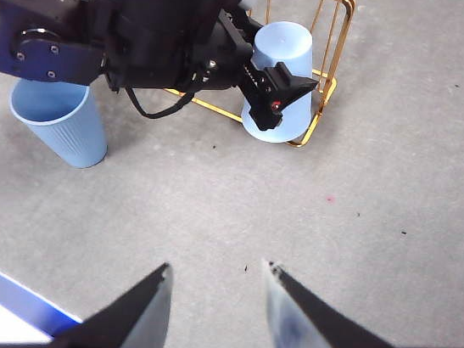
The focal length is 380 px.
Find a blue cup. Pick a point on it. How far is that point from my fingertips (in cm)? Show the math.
Where the fingertips would meet: at (223, 272), depth ~ 13.4 cm
Blue cup: at (75, 125), depth ~ 39.5 cm
Forward = object depth - fingertip depth = 39.5 - 13.4 = 26.1 cm
Right of the fingertips ~ -15.3 cm
Down from the fingertips ~ -10.1 cm
Total distance = sqrt(forward**2 + right**2 + down**2) = sqrt(26.1**2 + (-15.3)**2 + (-10.1)**2) = 31.9 cm
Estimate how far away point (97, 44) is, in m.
0.279
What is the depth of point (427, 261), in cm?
42.4
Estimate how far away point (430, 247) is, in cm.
43.1
